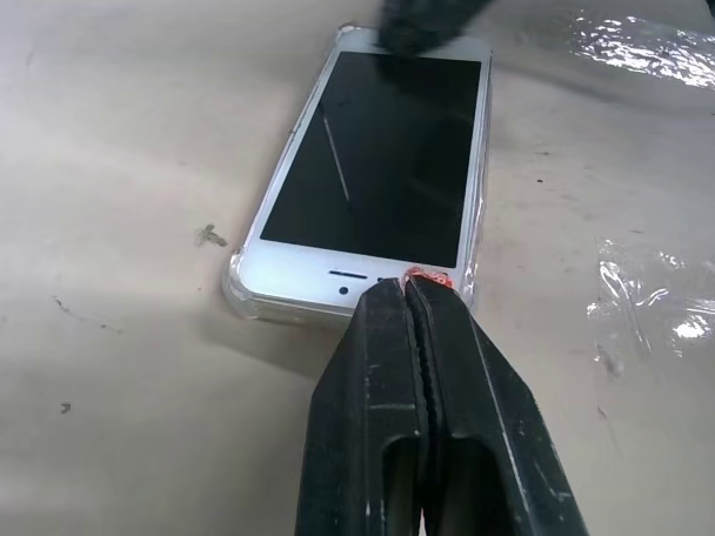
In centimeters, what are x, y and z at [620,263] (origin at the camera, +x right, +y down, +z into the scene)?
(7.6, -0.1, 13.2)

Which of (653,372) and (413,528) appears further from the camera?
(653,372)

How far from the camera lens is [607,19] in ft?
0.68

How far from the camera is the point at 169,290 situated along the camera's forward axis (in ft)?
0.38

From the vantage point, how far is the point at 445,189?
0.14 meters

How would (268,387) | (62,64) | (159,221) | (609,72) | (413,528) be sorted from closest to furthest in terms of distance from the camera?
(413,528) < (268,387) < (159,221) < (62,64) < (609,72)

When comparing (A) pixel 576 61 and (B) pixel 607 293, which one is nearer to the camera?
(B) pixel 607 293

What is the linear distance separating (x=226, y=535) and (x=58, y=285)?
2.86 inches

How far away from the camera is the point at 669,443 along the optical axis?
4.06 inches

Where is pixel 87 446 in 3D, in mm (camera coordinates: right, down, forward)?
(-55, 36, 93)

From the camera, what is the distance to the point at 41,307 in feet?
0.36

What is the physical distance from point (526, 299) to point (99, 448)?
0.11m

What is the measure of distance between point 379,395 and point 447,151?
3.96 inches

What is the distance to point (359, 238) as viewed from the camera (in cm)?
12.3

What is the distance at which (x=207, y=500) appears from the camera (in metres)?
0.09

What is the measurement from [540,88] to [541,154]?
3.7 centimetres

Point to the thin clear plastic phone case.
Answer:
(246, 292)

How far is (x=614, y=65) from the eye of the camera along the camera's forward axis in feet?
0.62
